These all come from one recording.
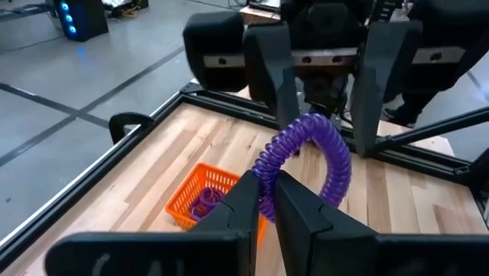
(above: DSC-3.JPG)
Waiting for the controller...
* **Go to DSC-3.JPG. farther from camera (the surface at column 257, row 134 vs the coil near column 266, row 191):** The surface at column 257, row 134.
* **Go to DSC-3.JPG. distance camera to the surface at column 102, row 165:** 48.1 centimetres.
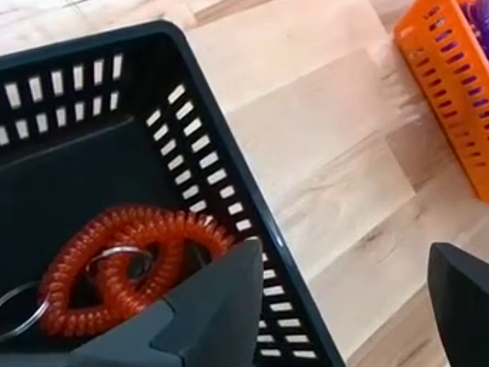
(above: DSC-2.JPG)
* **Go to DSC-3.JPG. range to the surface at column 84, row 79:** 233.7 centimetres.
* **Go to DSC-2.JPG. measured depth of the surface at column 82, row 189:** 19.9 centimetres.
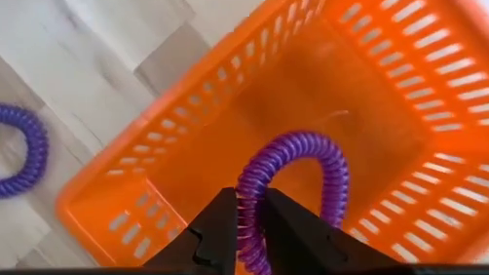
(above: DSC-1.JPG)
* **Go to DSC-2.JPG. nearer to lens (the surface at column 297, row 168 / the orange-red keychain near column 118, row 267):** The orange-red keychain near column 118, row 267.
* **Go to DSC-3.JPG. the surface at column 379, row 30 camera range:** 14.1 centimetres.
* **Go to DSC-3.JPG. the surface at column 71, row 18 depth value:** 276.3 centimetres.
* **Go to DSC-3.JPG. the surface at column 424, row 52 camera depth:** 16.1 centimetres.
